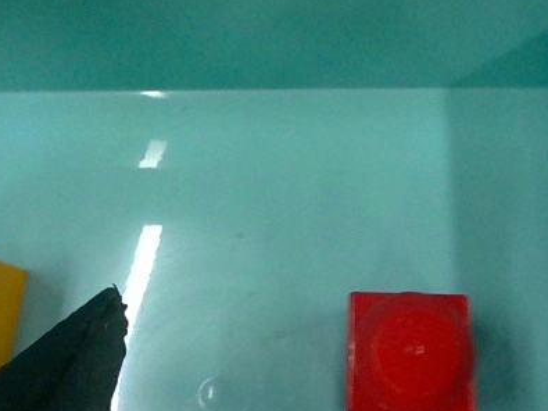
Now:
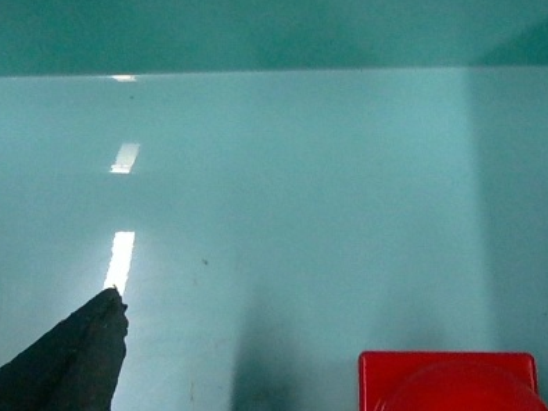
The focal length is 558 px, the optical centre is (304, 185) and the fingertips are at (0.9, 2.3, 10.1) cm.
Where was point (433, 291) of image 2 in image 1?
[414, 259]
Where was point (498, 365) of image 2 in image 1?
[443, 301]
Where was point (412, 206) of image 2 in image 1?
[398, 195]
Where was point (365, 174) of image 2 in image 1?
[361, 171]
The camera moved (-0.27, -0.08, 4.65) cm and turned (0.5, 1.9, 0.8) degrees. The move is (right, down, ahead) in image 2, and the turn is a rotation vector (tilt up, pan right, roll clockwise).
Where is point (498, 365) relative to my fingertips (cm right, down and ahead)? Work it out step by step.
In image 1: (443, 301)
Lens distortion: small
Without the rotation = (443, 301) rotated by (-0.5, -1.9, -0.8) degrees = (425, 303)
Parallax in x = 425 - 498 = -73 px
Pixels from centre = 425 - 304 = 121 px
Depth = (focal length * move right - pixels from centre * move ahead) / parallax = (558 * (-0.27) - 121 * 4.65) / (-73) = (-150.66 - 562.65) / (-73) = -713.31 / (-73) = 9.8 cm
Right of the camera = (x - centre x) * depth / focal length = (498 - 304) * 9.8 / 558 = 3.4 cm
Down from the camera = (y - centre y) * depth / focal length = (365 - 185) * 9.8 / 558 = 3.2 cm
Offset = (right, down, depth) - fingertips = (3.4, 3.2, 9.8) - (0.9, 2.3, 10.1) = (2.5, 0.9, -0.3) cm
Between the fingers? maybe
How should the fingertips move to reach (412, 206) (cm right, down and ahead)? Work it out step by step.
In image 1: (398, 195)
Lens distortion: small
Without the rotation = (398, 195) rotated by (-0.5, -1.9, -0.8) degrees = (379, 199)
Parallax in x = 379 - 412 = -33 px
Pixels from centre = 379 - 304 = 75 px
Depth = (focal length * move right - pixels from centre * move ahead) / parallax = (558 * (-0.27) - 75 * 4.65) / (-33) = (-150.66 - 348.75) / (-33) = -499.41 / (-33) = 15.1 cm
Right of the camera = (x - centre x) * depth / focal length = (412 - 304) * 15.1 / 558 = 2.9 cm
Down from the camera = (y - centre y) * depth / focal length = (206 - 185) * 15.1 / 558 = 0.6 cm
Offset = (right, down, depth) - fingertips = (2.9, 0.6, 15.1) - (0.9, 2.3, 10.1) = (2.0, -1.7, 5.0) cm
Between the fingers? no
